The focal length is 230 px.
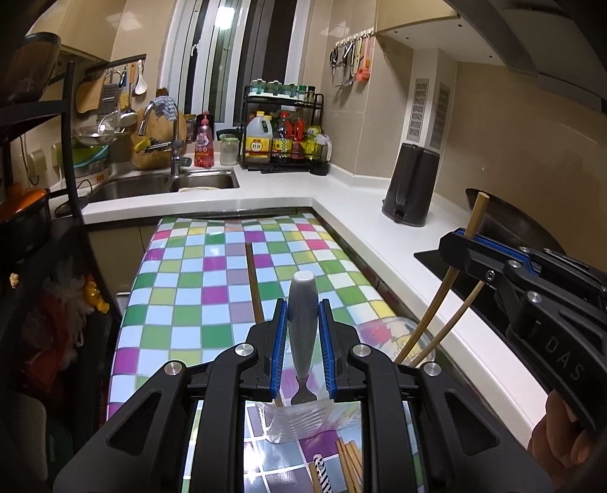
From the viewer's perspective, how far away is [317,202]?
2.466ft

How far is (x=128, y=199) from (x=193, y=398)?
0.809m

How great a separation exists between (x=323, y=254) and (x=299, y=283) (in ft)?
1.452

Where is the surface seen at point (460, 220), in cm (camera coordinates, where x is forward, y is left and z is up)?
(81.4, -65.5, 11.1)

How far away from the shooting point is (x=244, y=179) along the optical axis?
0.891 metres

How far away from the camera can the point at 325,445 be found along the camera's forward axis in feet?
0.656

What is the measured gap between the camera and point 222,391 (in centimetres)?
5.6

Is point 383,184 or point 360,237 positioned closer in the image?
point 360,237

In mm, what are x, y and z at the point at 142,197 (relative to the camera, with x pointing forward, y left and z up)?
(633, 540, 164)

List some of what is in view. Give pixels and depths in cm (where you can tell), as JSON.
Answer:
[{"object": "grey-handled metal utensil", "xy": [302, 315], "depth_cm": 11.5}, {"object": "clear plastic cup", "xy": [292, 421]}, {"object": "glossy checkered tablecloth", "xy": [197, 288], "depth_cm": 40.1}, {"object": "white countertop", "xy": [364, 228], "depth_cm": 60.7}]

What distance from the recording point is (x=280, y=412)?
0.124 meters

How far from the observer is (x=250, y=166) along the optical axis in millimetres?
1019

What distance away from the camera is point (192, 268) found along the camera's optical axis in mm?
447

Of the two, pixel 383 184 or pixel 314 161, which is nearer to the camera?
pixel 383 184

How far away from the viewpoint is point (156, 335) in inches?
11.44

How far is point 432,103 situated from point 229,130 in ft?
3.230

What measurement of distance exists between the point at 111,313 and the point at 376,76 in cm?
138.5
